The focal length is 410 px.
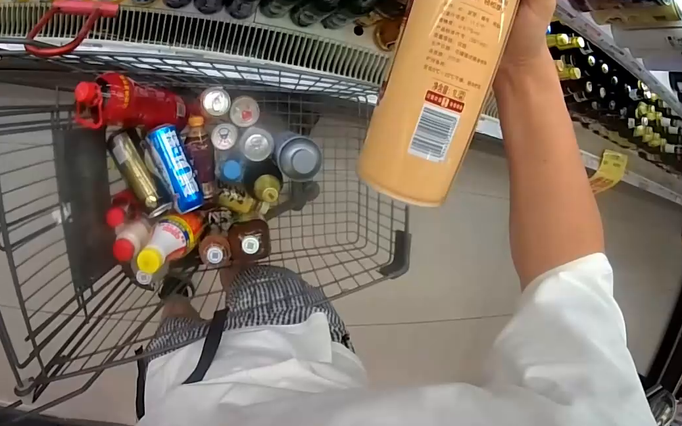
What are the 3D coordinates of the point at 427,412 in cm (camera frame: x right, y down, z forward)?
(5.9, 13.2, 24.2)

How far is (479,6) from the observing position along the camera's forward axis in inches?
9.20

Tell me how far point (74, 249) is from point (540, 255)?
0.64m

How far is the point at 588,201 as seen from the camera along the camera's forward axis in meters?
0.32

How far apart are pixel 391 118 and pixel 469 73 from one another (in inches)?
2.68

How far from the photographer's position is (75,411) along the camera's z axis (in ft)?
4.30

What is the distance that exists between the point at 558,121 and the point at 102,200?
69.4cm

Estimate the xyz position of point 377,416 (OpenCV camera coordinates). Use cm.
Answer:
(2.7, 13.7, 24.7)

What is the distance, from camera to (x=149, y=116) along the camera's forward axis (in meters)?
0.64

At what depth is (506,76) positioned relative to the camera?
0.32 metres

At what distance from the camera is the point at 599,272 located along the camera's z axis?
0.30 meters

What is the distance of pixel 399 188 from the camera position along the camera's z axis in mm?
313

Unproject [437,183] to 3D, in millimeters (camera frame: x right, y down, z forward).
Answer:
(74, -22, 306)

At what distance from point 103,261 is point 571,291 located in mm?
703

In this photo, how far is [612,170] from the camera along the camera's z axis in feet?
4.22

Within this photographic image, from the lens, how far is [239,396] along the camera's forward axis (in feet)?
1.15
